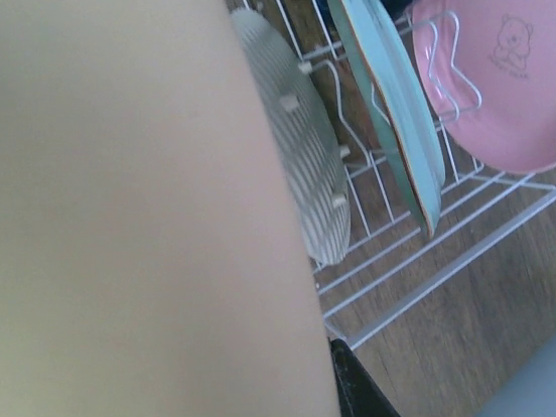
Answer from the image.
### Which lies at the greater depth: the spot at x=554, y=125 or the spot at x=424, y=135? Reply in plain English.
The spot at x=554, y=125 is the farther one.

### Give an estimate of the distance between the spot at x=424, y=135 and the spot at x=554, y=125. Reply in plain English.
It's about 0.153 metres.

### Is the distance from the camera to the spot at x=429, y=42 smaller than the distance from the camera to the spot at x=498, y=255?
Yes.

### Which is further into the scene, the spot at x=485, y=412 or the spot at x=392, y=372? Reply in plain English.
The spot at x=485, y=412, by depth.

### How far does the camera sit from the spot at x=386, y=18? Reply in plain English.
The spot at x=386, y=18 sits about 0.209 metres away.

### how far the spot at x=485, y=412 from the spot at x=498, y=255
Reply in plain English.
roughly 0.239 metres

